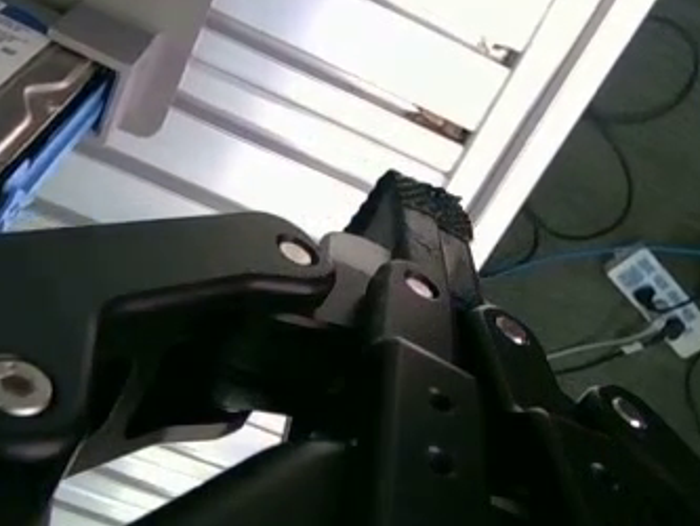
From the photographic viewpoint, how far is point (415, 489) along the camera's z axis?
0.254ft

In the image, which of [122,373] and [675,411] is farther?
[675,411]

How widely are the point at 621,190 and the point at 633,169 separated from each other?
1.48 inches

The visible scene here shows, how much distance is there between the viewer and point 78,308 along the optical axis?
0.084 metres

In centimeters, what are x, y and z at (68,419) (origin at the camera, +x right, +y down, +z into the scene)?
(-2.4, 1.3, 7.1)

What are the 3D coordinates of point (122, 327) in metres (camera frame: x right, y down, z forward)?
(-0.024, 0.007, 0.089)

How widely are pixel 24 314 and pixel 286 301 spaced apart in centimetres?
3.6

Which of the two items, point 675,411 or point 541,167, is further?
point 675,411

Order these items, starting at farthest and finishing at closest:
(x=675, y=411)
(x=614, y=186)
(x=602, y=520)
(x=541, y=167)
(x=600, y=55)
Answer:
(x=675, y=411) → (x=614, y=186) → (x=541, y=167) → (x=600, y=55) → (x=602, y=520)

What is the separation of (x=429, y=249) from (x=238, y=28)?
23.4cm

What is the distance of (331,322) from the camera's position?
11.1 centimetres

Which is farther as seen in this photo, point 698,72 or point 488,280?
point 488,280

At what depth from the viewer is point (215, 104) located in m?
0.368

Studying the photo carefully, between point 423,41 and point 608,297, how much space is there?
3.660 feet

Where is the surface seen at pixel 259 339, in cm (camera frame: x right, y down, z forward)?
(-1.1, 1.0, 10.6)

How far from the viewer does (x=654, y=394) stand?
58.44 inches

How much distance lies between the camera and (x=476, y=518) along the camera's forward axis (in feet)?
0.255

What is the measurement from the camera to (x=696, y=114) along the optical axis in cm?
120.8

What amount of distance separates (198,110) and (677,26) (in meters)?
0.968

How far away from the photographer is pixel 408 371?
3.75 inches

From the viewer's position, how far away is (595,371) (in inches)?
57.46

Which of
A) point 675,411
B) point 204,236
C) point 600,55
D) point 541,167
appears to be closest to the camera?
point 204,236

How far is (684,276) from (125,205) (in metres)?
1.140
